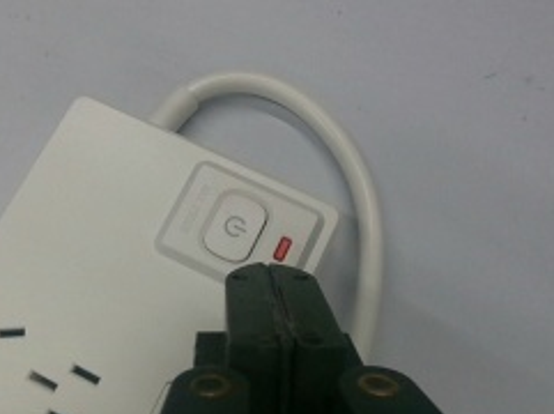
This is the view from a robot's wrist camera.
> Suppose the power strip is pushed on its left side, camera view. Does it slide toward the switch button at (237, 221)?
Yes
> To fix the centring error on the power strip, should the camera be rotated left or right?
Left
